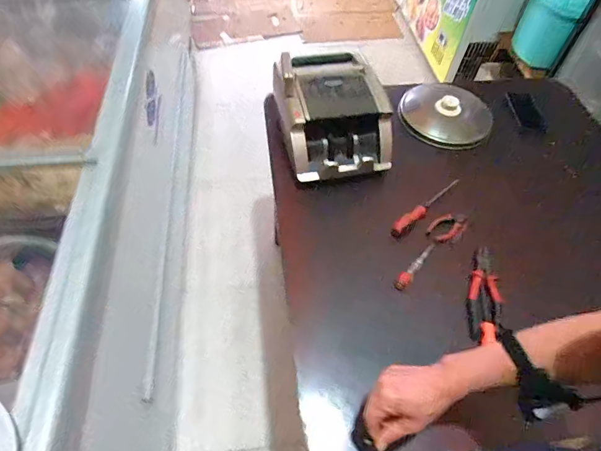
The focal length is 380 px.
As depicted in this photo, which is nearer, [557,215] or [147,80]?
[147,80]

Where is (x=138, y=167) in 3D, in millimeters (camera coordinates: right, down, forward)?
(-566, -202, 1323)

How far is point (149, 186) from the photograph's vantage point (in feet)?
4.543

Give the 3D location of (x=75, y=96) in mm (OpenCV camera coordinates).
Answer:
(-741, -425, 1245)

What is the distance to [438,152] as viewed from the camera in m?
0.979

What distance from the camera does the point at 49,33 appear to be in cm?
144.8

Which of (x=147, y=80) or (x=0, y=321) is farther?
(x=147, y=80)

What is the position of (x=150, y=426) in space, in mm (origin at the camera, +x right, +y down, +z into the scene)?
(-478, 642, 1209)

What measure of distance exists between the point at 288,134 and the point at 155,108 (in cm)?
63.0

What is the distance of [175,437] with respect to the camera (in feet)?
4.005

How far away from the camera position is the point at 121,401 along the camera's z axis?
120.7 centimetres

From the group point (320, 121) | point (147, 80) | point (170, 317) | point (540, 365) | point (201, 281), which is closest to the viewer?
point (540, 365)

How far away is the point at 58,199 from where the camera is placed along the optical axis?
3.274 feet

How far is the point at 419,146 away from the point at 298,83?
1.112 feet

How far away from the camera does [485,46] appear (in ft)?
5.597

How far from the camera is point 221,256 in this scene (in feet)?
5.329

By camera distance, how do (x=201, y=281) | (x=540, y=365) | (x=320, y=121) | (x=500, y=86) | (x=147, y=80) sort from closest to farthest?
(x=540, y=365)
(x=320, y=121)
(x=500, y=86)
(x=147, y=80)
(x=201, y=281)

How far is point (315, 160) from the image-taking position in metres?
0.878

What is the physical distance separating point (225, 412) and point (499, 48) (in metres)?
1.965

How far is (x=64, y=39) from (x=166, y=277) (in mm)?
980

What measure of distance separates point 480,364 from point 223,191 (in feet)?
4.402

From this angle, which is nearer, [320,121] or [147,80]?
[320,121]

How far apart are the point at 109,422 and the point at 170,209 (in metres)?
0.746
